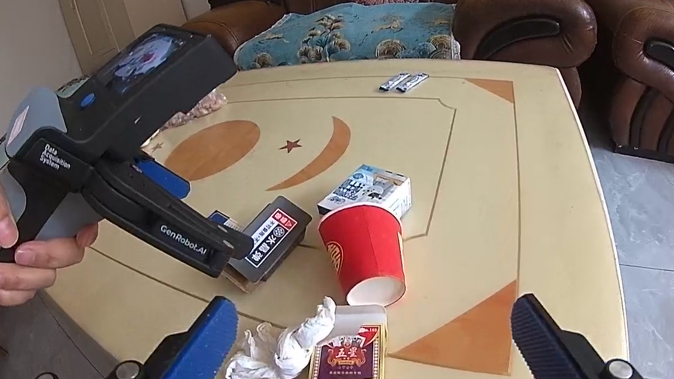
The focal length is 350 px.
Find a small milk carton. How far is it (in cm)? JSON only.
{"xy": [378, 186], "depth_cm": 36.7}
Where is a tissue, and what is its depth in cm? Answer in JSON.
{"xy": [270, 355], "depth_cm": 26.5}
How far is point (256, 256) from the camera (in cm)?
33.4
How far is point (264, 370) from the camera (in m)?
0.249
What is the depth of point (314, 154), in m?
0.514
